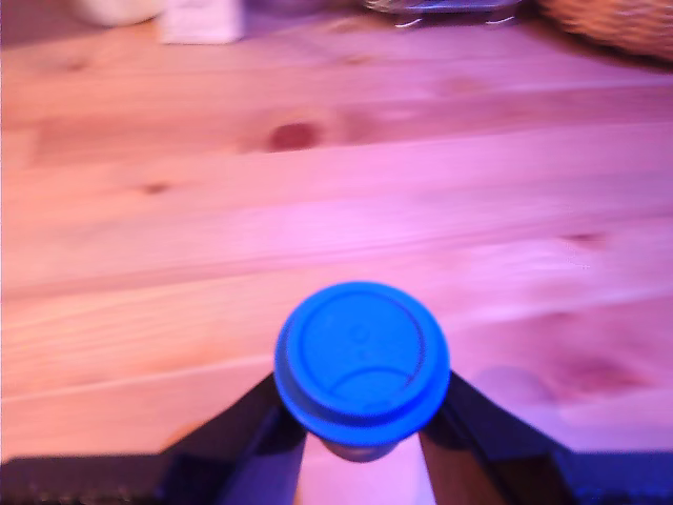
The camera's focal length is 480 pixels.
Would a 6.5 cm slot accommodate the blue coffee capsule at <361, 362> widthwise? Yes.
